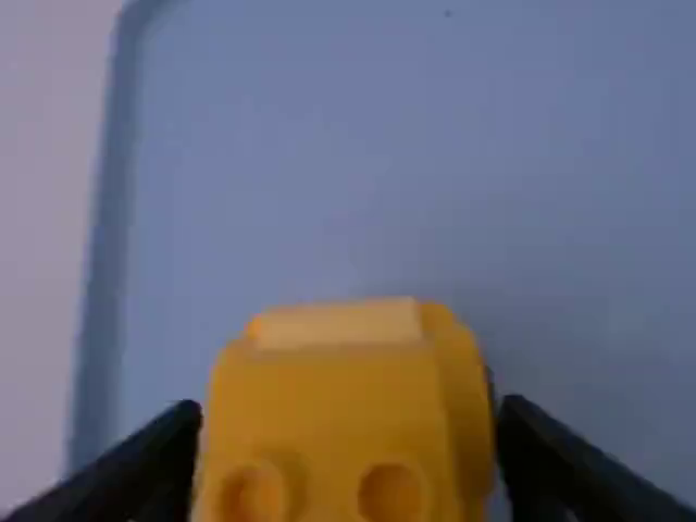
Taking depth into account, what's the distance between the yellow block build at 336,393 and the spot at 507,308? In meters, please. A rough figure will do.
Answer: approximately 0.08 metres
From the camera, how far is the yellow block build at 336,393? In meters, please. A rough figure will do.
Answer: approximately 0.07 metres
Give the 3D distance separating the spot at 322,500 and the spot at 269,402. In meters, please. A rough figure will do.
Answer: approximately 0.02 metres
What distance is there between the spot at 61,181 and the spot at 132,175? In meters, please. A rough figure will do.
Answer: approximately 0.03 metres
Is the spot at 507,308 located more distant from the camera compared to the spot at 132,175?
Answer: no
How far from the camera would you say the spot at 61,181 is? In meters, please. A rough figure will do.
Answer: approximately 0.16 metres
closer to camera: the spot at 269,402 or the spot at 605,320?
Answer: the spot at 269,402
